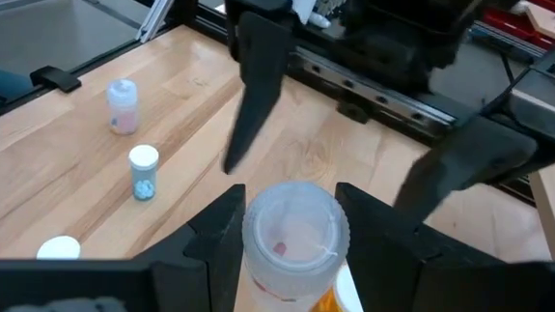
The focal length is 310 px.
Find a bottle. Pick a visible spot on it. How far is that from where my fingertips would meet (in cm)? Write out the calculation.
Where the fingertips would meet: at (289, 194), depth ~ 10.9 cm
Bottle: at (121, 88), depth ~ 34.8 cm
Forward = object depth - fingertip depth = 34.8 - 10.9 = 23.9 cm
Right of the fingertips ~ -16.5 cm
Down from the fingertips ~ -7.8 cm
Total distance = sqrt(forward**2 + right**2 + down**2) = sqrt(23.9**2 + (-16.5)**2 + (-7.8)**2) = 30.1 cm
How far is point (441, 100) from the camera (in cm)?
16.6
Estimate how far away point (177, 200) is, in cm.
33.8
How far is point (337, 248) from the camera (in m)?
0.094
